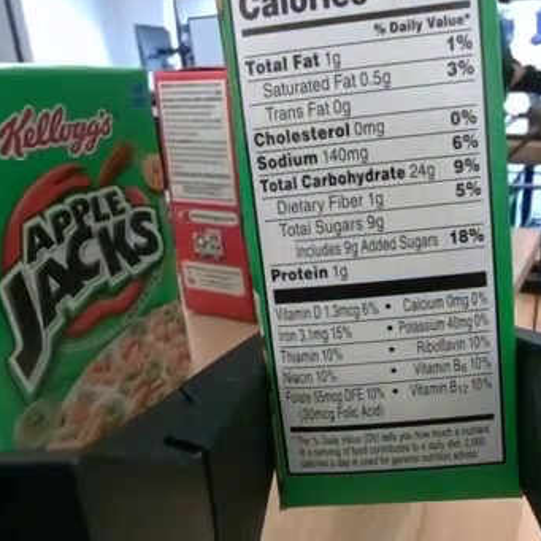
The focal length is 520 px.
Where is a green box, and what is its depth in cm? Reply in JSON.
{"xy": [362, 49], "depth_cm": 8.0}
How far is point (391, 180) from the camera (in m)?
0.083
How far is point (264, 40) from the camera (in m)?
0.081
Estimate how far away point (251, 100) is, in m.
0.083
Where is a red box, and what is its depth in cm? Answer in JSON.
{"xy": [192, 91], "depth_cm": 29.8}
